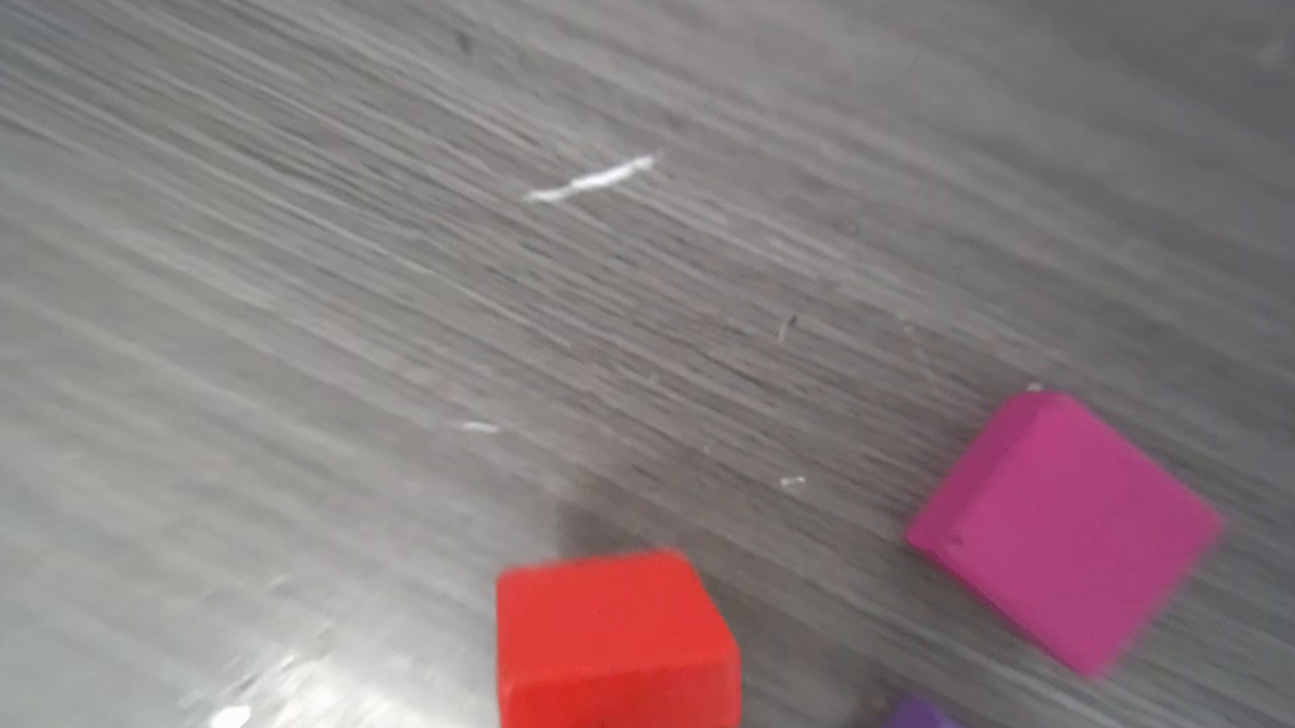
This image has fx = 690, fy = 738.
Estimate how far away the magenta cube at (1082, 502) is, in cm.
9.8
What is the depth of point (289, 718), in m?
0.132
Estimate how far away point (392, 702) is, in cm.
13.0
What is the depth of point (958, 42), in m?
0.118
